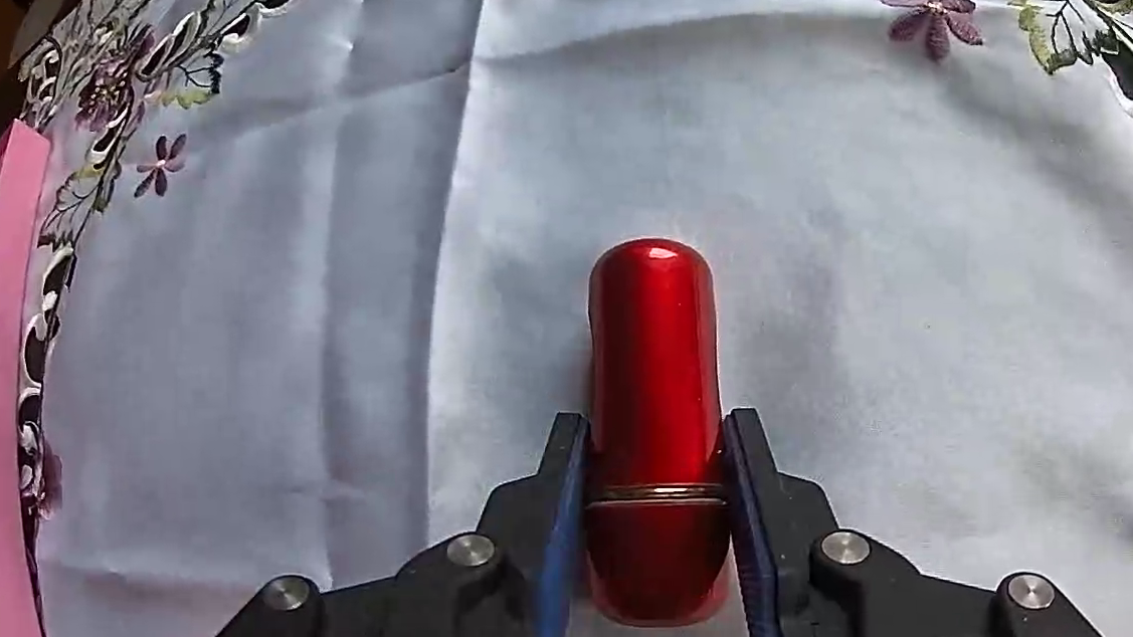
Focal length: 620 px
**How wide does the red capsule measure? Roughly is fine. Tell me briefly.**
Something like 2 centimetres.

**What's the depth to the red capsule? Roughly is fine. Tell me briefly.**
Approximately 10 centimetres.

